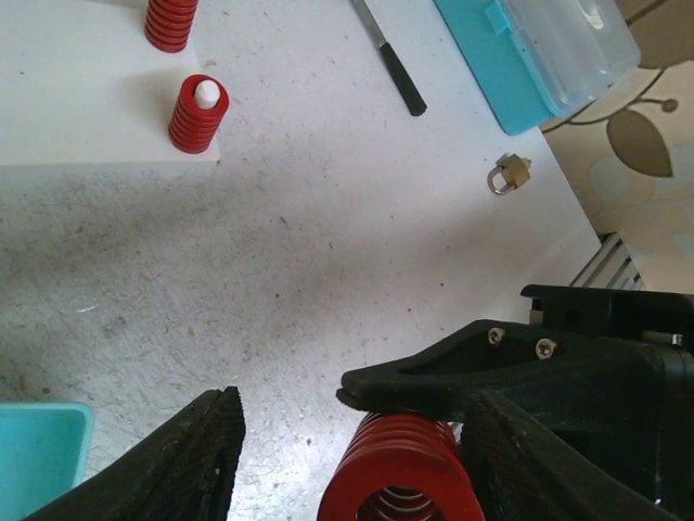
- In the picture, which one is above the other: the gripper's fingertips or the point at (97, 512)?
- The gripper's fingertips.
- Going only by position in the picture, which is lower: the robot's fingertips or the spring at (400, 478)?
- The spring at (400, 478).
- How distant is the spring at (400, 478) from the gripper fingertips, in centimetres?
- Around 1.6 centimetres.
